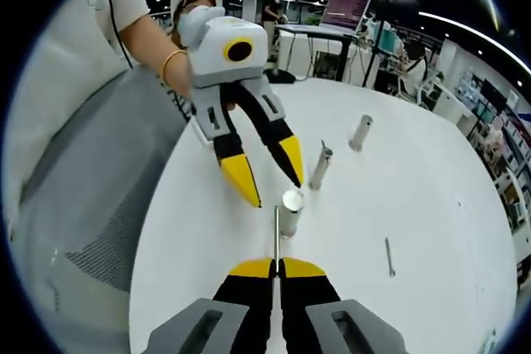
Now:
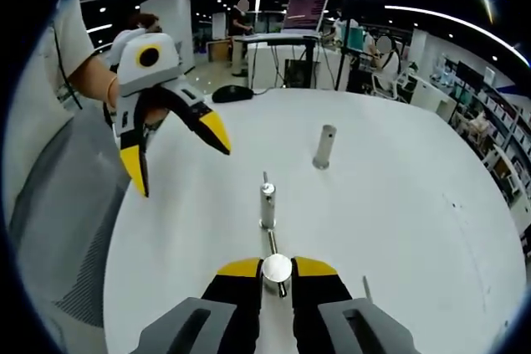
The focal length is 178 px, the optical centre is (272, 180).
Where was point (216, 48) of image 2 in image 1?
hidden
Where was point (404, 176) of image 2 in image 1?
[420, 170]
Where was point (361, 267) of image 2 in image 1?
[384, 231]
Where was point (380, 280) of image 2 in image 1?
[398, 246]
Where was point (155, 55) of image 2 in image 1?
moved
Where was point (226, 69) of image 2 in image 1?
hidden
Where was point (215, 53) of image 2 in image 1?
hidden
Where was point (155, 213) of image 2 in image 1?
[209, 168]
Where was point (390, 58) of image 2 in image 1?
[417, 64]
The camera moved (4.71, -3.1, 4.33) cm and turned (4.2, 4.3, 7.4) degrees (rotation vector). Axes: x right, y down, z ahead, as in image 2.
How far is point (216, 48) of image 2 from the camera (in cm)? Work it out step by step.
Same point in image 1: hidden, so can't triangulate
Estimated depth ≈ 370.4 cm
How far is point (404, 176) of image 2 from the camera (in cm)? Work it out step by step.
Same point in image 1: (420, 170)
Lens distortion: too large to triangulate
Estimated depth ≈ 25.9 cm
